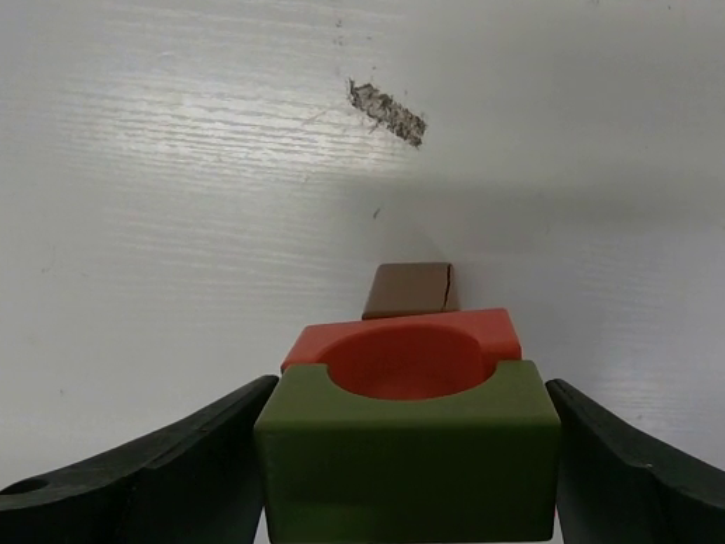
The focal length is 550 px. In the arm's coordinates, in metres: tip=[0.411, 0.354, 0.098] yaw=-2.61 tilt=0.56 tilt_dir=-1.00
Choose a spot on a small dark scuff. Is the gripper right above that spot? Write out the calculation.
Small dark scuff: at (389, 114)
Spot straight below the gripper: (410, 390)
Offset right in the image ≈ -0.012 m
Offset up in the image ≈ 0.073 m
Image right, in the arm's axes = (cos(yaw), sin(yaw)) = (cos(-2.61), sin(-2.61)) = (-0.862, -0.507)
Image up, in the arm's axes = (-sin(yaw), cos(yaw)) = (0.507, -0.862)
Move = offset right × image right + offset up × image up = -0.012 × (-0.862, -0.507) + 0.073 × (0.507, -0.862) = (0.047, -0.057) m
New position = tip + move = (0.411, 0.354) + (0.047, -0.057) = (0.458, 0.297) m
Distance to move = √(0.047² + (-0.057)²) = 0.074 m
Lined up (within 0.02 m)? 0.074 ≥ 0.02, so no
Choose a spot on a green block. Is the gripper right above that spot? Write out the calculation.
Green block: at (449, 470)
Spot straight below the gripper: (410, 390)
Offset right in the image ≈ 0.010 m
Offset up in the image ≈ 0.003 m
Image right, in the arm's axes = (cos(yaw), sin(yaw)) = (cos(-2.61), sin(-2.61)) = (-0.862, -0.507)
Image up, in the arm's axes = (-sin(yaw), cos(yaw)) = (0.507, -0.862)
Move = offset right × image right + offset up × image up = 0.010 × (-0.862, -0.507) + 0.003 × (0.507, -0.862) = (-0.007, -0.008) m
New position = tip + move = (0.411, 0.354) + (-0.007, -0.008) = (0.404, 0.346) m
Distance to move = √((-0.007)² + (-0.008)²) = 0.011 m
Lined up (within 0.02 m)? 0.011 < 0.02, so yes
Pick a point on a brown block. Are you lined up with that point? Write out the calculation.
Brown block: at (405, 289)
Spot straight below the gripper: (410, 390)
Offset right in the image ≈ -0.005 m
Offset up in the image ≈ 0.018 m
Image right, in the arm's axes = (cos(yaw), sin(yaw)) = (cos(-2.61), sin(-2.61)) = (-0.862, -0.507)
Image up, in the arm's axes = (-sin(yaw), cos(yaw)) = (0.507, -0.862)
Move = offset right × image right + offset up × image up = -0.005 × (-0.862, -0.507) + 0.018 × (0.507, -0.862) = (0.013, -0.013) m
New position = tip + move = (0.411, 0.354) + (0.013, -0.013) = (0.424, 0.341) m
Distance to move = √(0.013² + (-0.013)²) = 0.018 m
Lined up (within 0.02 m)? 0.018 < 0.02, so yes
